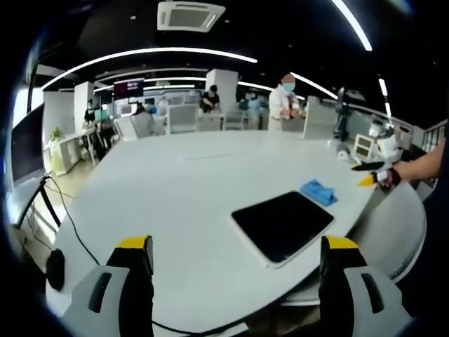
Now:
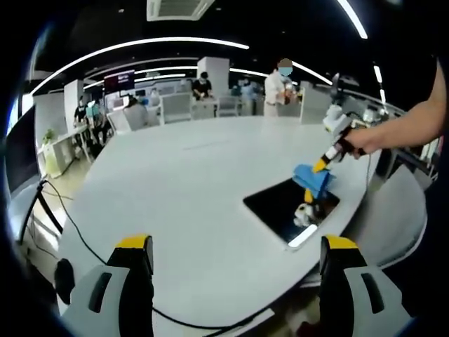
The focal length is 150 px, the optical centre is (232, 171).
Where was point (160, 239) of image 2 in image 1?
hidden
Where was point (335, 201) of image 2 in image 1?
[329, 218]
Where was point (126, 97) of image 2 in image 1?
[134, 105]
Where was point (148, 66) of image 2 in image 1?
[158, 75]
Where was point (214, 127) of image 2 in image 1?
[217, 140]
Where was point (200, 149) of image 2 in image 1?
[199, 161]
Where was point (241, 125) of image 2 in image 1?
[244, 139]
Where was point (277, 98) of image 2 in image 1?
[281, 113]
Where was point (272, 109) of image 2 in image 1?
[277, 124]
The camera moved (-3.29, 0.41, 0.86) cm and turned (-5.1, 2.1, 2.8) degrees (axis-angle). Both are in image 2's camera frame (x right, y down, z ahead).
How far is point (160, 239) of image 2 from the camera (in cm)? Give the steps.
In image 1: hidden, so can't triangulate
Estimated depth ~ 23.1 cm
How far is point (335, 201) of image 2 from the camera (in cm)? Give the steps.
In image 1: (329, 218)
Lens distortion: too large to triangulate
Estimated depth ~ 32.2 cm
